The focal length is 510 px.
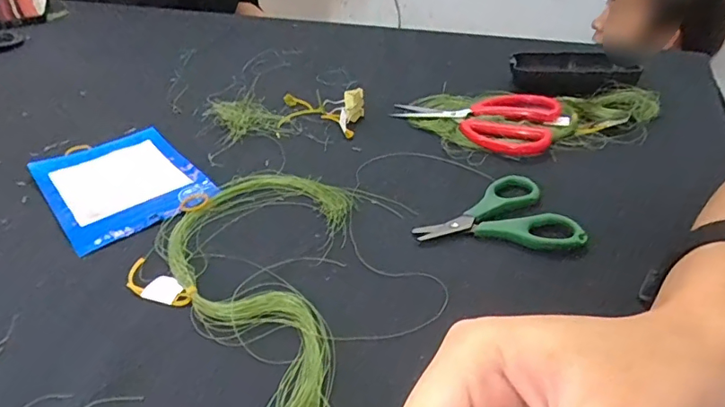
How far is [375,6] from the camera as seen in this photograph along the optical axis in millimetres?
1474

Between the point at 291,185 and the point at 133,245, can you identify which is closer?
the point at 133,245

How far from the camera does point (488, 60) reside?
0.650 metres

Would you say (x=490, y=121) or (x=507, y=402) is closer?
(x=507, y=402)

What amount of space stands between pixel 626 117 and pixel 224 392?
0.371m

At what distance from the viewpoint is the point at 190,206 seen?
35.5 cm

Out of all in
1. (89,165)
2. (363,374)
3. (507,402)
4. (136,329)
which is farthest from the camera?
(89,165)

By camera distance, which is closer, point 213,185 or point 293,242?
point 293,242

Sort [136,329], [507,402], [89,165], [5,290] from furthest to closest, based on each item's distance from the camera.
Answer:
1. [89,165]
2. [5,290]
3. [136,329]
4. [507,402]

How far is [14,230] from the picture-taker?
1.133 feet

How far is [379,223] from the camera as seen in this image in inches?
13.34

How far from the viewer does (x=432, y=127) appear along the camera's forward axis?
441mm

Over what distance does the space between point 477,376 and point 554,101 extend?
1.170 ft

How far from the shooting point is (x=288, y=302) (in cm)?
27.6

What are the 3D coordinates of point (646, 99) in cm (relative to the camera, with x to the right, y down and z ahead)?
(24.4, -8.9, 44.0)

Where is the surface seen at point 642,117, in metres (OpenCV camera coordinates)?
(0.232, -0.071, 0.424)

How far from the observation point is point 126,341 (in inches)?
10.32

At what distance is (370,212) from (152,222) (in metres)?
0.146

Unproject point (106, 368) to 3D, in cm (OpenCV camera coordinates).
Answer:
(-12.4, 8.0, 24.7)

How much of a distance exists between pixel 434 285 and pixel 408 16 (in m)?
1.319

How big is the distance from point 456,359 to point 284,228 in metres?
0.202

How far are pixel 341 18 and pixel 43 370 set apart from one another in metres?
1.433

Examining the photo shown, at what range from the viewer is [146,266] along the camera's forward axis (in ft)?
1.004
